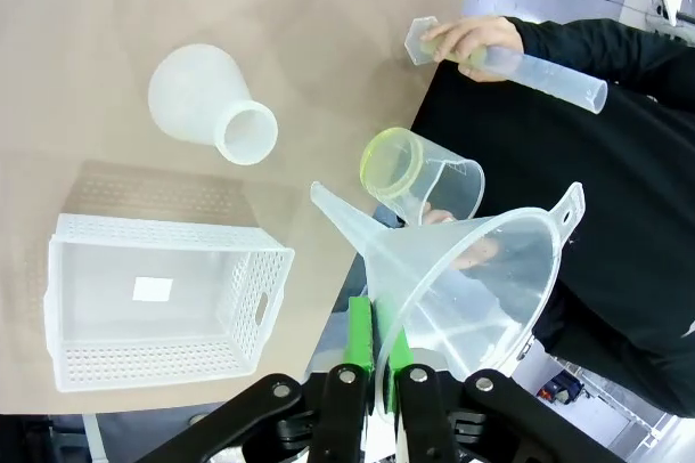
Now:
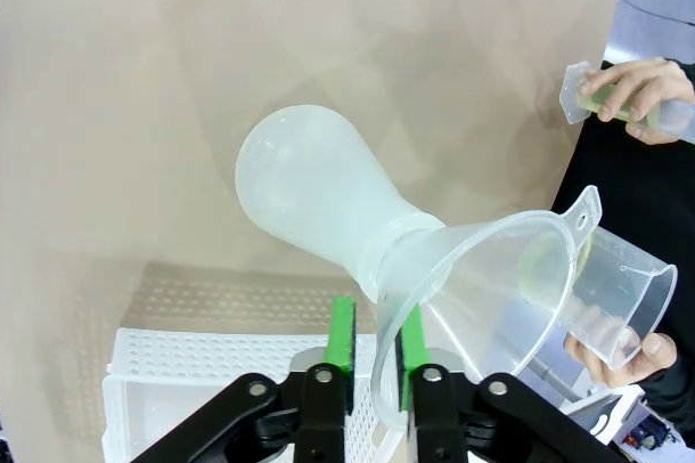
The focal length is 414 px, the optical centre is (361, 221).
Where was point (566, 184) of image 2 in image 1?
[423, 118]
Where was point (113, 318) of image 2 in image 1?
[55, 205]
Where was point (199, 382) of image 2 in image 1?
[118, 244]
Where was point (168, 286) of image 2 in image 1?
[98, 180]
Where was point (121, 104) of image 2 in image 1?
[74, 43]
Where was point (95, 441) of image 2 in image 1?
[34, 324]
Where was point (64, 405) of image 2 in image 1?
[12, 288]
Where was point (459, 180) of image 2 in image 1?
[322, 107]
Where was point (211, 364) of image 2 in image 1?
[127, 235]
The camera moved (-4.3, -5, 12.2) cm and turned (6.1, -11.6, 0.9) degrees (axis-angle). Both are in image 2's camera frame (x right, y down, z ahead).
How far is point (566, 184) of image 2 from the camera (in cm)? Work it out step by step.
Same point in image 1: (423, 118)
Lens distortion: too large to triangulate
Depth ≈ 48.0 cm
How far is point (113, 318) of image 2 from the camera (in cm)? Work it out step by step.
Same point in image 1: (55, 205)
Lens distortion: too large to triangulate
Depth ≈ 29.2 cm
